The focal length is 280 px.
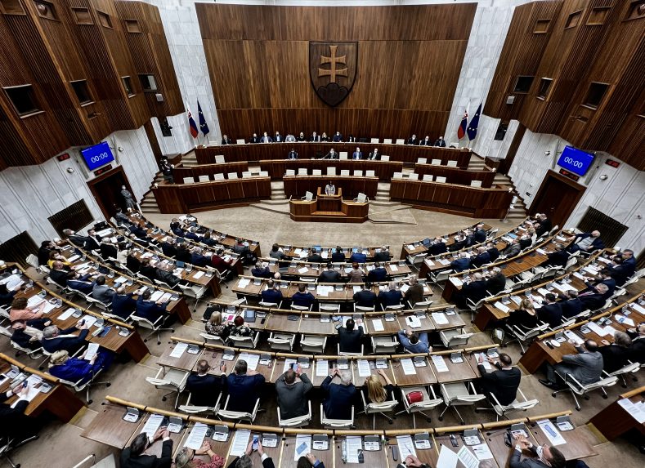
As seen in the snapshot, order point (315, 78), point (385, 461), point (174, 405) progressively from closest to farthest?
point (385, 461) → point (174, 405) → point (315, 78)

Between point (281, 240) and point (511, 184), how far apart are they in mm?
12554

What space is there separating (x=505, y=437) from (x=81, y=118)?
14.9 m

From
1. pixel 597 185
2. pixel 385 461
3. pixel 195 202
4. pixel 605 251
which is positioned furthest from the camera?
pixel 195 202

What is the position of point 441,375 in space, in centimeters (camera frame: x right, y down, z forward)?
(219, 262, 519)

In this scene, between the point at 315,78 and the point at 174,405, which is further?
the point at 315,78

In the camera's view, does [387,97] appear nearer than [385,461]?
No

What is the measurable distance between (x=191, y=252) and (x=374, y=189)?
30.0 ft

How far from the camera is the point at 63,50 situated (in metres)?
9.96

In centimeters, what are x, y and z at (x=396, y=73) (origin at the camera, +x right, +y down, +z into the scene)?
(445, -969, 1697)

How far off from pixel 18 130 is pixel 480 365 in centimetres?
1347

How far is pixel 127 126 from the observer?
42.1 feet

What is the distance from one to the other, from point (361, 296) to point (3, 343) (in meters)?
8.75

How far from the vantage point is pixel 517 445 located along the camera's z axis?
3.95 meters

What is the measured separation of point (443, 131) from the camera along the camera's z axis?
18047 millimetres

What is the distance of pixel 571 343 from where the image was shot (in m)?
5.79

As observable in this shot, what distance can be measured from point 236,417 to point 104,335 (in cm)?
360

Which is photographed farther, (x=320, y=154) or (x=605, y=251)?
(x=320, y=154)

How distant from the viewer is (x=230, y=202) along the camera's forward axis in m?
14.7

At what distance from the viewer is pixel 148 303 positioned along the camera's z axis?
21.5ft

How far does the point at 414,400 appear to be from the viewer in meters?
4.84

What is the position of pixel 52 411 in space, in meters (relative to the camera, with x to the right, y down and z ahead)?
(-4.70, 3.09, 4.89)

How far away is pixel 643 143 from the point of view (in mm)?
8430
